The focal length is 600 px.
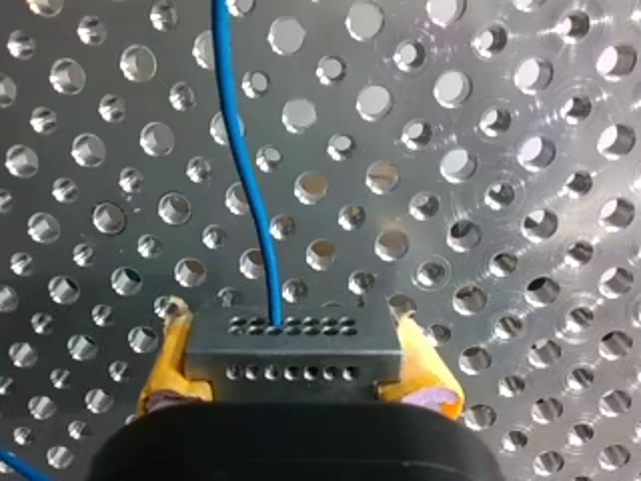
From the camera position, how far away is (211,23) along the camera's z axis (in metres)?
0.155

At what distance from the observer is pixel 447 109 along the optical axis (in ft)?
0.531

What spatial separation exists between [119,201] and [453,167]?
0.095m

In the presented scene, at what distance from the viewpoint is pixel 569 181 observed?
170mm

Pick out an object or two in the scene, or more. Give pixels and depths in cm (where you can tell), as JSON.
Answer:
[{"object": "cable", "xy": [243, 151]}, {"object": "connector", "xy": [317, 355], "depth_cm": 11.1}]

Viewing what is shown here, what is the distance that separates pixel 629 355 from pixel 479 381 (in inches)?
1.71

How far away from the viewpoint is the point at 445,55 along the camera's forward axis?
6.21 inches

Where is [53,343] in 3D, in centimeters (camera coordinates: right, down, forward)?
(-8.5, 3.3, 18.7)

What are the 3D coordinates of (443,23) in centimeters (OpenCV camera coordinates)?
(3.1, -5.4, 15.5)

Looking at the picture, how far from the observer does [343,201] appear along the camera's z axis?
17.0 cm

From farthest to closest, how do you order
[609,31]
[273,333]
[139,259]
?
[139,259] → [609,31] → [273,333]

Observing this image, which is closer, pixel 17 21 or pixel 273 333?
pixel 273 333

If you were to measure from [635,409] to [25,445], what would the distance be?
0.198 m

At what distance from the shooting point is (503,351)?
0.184 m

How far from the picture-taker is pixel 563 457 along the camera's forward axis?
0.643 ft

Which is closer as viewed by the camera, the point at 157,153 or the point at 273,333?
the point at 273,333

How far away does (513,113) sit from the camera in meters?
0.162

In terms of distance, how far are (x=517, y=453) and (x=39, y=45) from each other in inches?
7.34
